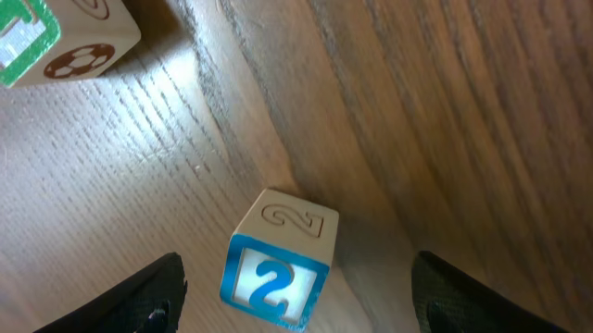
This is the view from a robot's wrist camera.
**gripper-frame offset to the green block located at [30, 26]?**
left by 2.6 in, up by 2.8 in and forward by 0.5 in

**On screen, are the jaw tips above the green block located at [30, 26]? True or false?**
false

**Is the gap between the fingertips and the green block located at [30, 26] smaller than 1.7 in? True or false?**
false

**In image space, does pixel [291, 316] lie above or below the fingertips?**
below

